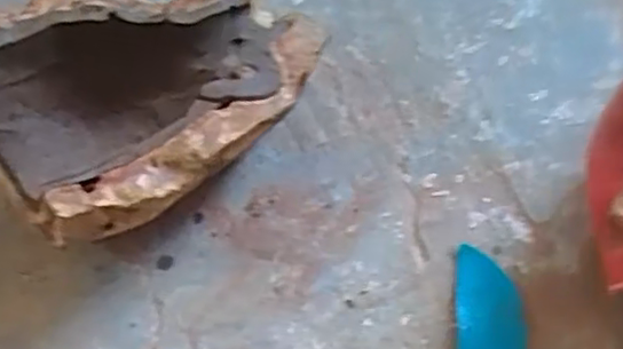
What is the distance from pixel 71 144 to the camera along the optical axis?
0.53 m

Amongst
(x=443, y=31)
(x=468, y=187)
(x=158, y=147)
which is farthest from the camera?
(x=443, y=31)

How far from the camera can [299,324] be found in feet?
1.55

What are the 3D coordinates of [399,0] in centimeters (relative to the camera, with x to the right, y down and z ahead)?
(7.5, -14.8, 62.4)

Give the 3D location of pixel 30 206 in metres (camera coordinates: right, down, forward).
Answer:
(-0.179, 0.020, 0.493)

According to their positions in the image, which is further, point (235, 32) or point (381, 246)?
point (235, 32)

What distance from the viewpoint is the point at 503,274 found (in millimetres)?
475

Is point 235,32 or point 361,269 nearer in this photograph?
point 361,269

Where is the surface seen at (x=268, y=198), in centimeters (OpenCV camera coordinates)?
(-3.0, 1.7, 53.2)

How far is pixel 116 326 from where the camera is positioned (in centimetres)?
48.7

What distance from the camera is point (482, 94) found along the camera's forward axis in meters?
0.56

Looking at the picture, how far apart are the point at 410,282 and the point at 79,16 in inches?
11.66

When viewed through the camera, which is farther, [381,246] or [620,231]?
[381,246]

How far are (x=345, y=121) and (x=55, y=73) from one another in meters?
0.21

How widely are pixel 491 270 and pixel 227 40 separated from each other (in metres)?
0.26

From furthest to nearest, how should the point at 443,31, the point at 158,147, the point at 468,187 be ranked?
1. the point at 443,31
2. the point at 468,187
3. the point at 158,147

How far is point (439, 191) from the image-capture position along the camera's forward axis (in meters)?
0.52

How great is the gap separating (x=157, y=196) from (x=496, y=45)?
0.30m

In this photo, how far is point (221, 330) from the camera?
0.48 m

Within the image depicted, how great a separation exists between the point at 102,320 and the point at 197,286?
0.06 meters

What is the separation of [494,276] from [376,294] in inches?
3.05

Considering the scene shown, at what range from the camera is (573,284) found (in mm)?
459

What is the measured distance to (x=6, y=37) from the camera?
508 millimetres
